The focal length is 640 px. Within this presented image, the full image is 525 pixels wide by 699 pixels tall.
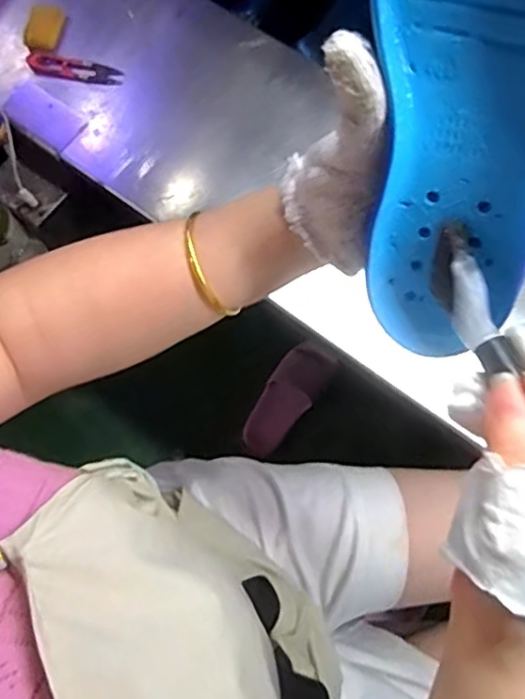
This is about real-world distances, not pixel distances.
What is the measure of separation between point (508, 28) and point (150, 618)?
265mm

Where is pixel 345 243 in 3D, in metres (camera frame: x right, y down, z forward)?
(0.042, -0.054, 0.312)

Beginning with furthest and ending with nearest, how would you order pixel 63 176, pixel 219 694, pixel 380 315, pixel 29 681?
pixel 63 176
pixel 380 315
pixel 219 694
pixel 29 681

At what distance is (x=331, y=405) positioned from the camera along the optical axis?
4.071 feet

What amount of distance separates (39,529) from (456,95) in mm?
240

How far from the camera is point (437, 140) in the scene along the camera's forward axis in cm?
25.3

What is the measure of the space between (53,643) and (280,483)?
303 mm

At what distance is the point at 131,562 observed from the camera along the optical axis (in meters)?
0.287

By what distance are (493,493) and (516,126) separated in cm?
14.4

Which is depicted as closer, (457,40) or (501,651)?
(457,40)

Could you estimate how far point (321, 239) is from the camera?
0.313 metres

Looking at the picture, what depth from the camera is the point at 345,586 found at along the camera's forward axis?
0.514 meters

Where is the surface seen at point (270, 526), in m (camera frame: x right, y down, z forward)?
(0.007, 0.133, 0.510)

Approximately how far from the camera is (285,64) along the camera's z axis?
2.090ft

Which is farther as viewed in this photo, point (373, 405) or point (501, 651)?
point (373, 405)

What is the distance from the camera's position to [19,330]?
34.2 centimetres

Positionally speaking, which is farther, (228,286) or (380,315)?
(228,286)

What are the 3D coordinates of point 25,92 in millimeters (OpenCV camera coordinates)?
(-250, -272, 660)

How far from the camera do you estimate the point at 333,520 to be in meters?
0.510

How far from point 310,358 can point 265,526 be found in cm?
76.9

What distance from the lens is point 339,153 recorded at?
27.6 cm

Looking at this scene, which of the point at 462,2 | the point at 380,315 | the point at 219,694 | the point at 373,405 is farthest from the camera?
the point at 373,405

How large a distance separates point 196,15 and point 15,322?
0.487m
